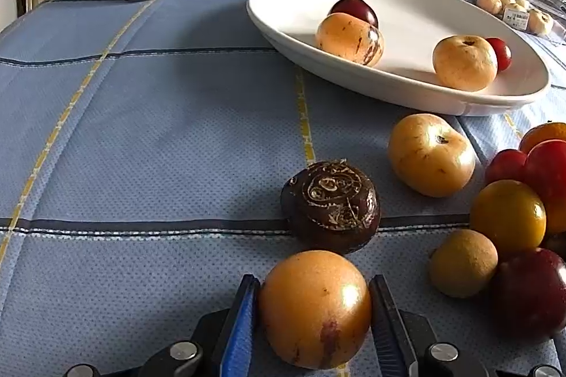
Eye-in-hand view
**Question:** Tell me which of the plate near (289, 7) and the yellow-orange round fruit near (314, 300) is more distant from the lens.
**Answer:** the plate

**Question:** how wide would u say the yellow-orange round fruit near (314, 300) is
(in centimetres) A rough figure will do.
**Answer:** approximately 4 centimetres

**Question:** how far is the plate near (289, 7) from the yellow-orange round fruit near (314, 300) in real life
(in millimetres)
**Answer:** approximately 269 millimetres

